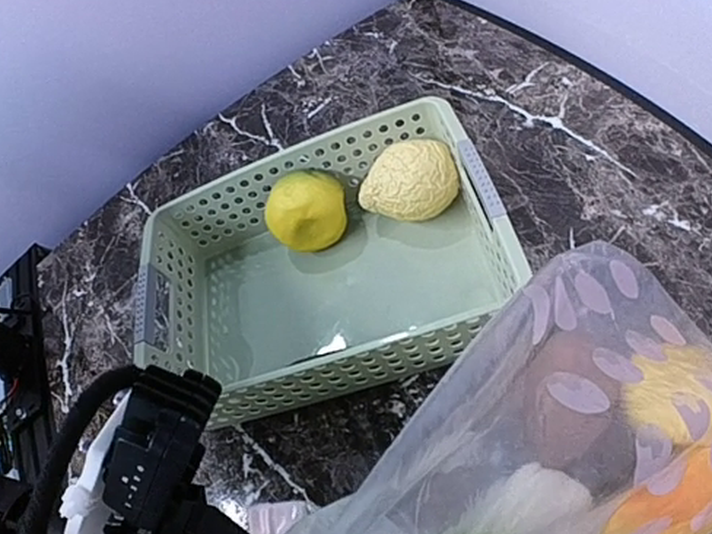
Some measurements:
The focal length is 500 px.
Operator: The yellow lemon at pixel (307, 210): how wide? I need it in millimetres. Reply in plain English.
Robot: 67 mm wide.
